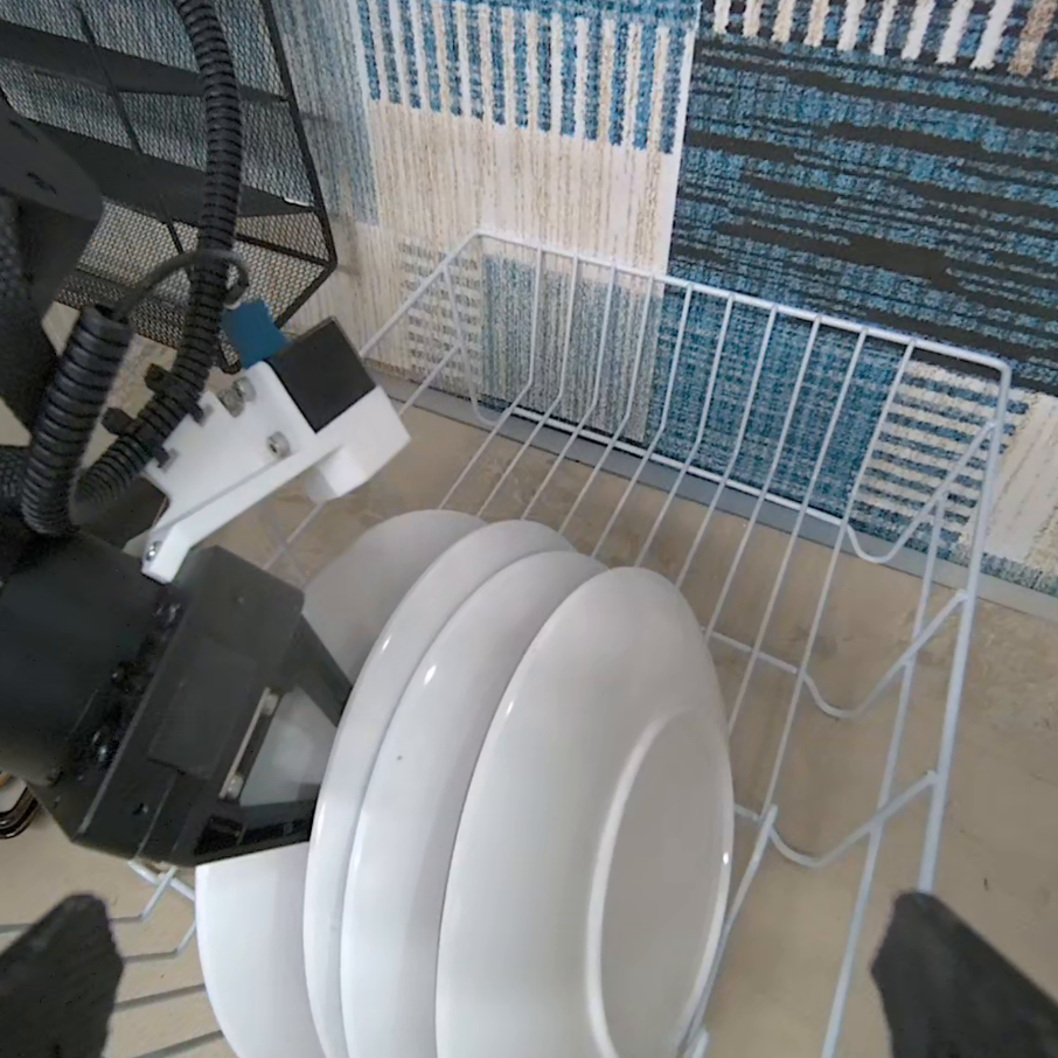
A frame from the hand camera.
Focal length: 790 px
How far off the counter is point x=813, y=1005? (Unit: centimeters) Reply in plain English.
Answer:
It's 0.0 cm up.
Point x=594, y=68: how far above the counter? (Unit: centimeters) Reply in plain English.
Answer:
It's 22.1 cm up.
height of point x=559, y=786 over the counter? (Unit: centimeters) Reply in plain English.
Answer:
Its height is 16.6 cm.
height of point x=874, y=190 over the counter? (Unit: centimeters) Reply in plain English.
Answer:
It's 18.7 cm up.
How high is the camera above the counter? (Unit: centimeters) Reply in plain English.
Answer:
The camera is at 38.8 cm.
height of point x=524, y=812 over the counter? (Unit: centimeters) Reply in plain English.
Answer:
Its height is 16.7 cm.
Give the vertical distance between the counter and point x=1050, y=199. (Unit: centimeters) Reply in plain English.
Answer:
Its height is 19.8 cm.
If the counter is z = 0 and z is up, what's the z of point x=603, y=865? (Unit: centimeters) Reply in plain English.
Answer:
Its height is 14.5 cm.
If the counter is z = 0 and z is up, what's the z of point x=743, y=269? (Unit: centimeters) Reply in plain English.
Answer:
It's 13.1 cm up.
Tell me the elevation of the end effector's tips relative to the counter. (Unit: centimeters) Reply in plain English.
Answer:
I'd estimate 28.5 cm.
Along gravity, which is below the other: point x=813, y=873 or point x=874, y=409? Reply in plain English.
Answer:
It's point x=813, y=873.
